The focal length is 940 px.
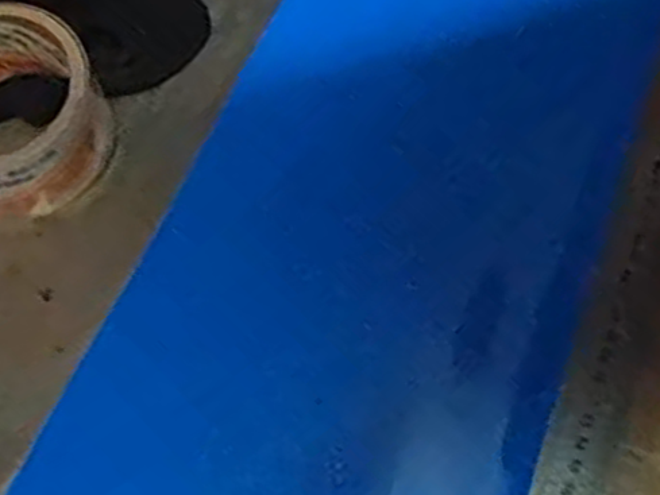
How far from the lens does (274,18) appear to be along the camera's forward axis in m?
0.49

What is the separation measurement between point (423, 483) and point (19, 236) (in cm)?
24.8

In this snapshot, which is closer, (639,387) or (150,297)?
(639,387)

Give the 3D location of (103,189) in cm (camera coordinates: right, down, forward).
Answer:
(-11.0, -2.8, 44.9)

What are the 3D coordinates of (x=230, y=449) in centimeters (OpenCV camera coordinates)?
(-5.0, 10.1, 46.8)

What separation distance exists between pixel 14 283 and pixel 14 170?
0.180 ft

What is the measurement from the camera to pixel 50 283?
1.405 feet

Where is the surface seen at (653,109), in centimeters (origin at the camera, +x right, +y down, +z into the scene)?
(15.4, -6.6, 45.4)

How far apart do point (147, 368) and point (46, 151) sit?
11.1cm

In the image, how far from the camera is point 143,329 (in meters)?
0.43

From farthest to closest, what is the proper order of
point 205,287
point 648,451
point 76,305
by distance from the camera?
point 205,287 → point 76,305 → point 648,451

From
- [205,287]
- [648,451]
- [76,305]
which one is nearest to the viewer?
[648,451]

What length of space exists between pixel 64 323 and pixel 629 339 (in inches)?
9.66

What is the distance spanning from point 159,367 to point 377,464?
13.6cm

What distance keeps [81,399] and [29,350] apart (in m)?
0.03

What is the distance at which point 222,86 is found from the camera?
0.48 metres

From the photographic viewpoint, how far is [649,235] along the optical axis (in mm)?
420

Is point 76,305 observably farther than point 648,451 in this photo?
Yes

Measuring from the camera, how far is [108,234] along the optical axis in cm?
44.0

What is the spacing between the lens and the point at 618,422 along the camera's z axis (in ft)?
1.26

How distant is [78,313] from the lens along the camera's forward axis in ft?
1.38

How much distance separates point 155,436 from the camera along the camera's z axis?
1.452ft
